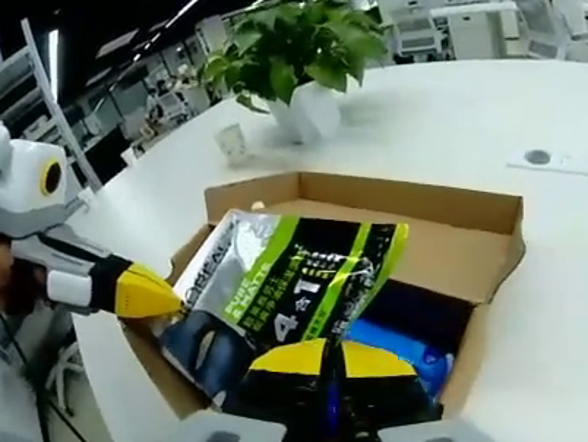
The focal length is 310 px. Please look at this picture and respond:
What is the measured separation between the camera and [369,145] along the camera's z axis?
53.8 cm

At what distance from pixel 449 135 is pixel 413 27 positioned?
2.846 m

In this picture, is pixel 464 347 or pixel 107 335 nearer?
pixel 464 347

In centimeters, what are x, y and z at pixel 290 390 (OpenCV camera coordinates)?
(-0.2, 4.5, 7.4)

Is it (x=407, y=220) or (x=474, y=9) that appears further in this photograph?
(x=474, y=9)

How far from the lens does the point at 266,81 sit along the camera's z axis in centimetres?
55.0

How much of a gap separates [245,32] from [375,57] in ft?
0.840

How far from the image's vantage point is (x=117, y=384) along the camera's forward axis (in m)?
0.318

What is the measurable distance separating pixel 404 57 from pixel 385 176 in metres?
2.998

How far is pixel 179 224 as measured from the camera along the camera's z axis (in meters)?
0.592

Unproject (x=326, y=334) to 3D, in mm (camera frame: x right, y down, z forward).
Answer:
(14, 50, 130)

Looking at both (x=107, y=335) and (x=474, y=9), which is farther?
(x=474, y=9)

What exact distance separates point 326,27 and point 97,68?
6.516 meters

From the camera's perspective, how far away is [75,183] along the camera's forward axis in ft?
5.751

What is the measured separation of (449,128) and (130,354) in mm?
622

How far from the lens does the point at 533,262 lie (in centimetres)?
22.7

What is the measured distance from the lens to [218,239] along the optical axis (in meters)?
0.218

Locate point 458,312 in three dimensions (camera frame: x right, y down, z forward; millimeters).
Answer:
(95, 56, 159)

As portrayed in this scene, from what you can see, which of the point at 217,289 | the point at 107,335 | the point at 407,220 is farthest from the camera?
the point at 107,335

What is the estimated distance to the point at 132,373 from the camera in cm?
32.5

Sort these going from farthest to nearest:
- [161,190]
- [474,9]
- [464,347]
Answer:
1. [474,9]
2. [161,190]
3. [464,347]

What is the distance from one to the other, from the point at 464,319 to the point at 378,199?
21.4 centimetres

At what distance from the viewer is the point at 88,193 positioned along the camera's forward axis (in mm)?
1114
